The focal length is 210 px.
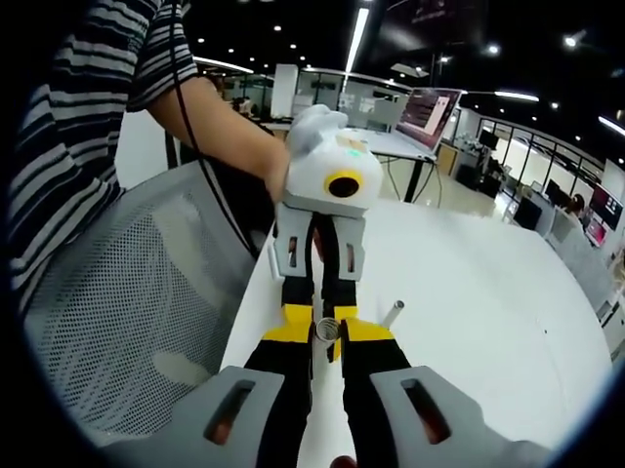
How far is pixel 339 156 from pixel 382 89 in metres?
6.232

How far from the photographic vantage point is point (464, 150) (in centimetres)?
394.8

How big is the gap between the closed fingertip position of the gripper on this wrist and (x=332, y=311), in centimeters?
3.1

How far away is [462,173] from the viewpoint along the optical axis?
4161 millimetres

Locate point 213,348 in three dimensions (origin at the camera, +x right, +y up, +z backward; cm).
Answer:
(-14.0, -15.3, -21.3)

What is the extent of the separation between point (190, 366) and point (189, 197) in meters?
0.214

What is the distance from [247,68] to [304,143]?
682.4 cm

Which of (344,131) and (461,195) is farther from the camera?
(461,195)

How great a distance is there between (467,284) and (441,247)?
0.120 m

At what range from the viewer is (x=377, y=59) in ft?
13.301

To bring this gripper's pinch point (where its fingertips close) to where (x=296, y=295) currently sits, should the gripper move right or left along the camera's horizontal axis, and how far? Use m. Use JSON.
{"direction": "left", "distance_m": 0.022}

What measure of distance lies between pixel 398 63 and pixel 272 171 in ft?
20.347

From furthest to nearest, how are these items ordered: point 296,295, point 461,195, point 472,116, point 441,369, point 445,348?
point 472,116
point 461,195
point 445,348
point 441,369
point 296,295

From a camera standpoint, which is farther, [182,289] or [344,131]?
[182,289]

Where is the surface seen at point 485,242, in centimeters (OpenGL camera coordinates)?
(49.0, -3.1, -47.0)

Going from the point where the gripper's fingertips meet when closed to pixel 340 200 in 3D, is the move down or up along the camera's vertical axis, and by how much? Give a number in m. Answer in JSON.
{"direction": "up", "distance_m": 0.087}

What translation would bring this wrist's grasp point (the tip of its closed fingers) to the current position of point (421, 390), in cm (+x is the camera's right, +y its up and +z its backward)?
(2.7, 1.3, 8.2)

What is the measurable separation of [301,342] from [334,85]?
20.627 ft

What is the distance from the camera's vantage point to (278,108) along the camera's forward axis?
5061 mm

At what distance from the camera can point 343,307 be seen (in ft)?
0.519

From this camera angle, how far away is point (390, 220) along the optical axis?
49.2 cm

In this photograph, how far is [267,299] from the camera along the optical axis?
0.872ft

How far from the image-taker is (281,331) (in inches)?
3.62

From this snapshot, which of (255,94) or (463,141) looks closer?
(463,141)

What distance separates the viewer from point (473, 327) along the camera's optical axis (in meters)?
0.240

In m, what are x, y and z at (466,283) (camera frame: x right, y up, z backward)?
(0.287, -0.101, -0.325)

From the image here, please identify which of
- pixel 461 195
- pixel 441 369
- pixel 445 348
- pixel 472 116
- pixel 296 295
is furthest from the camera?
pixel 472 116
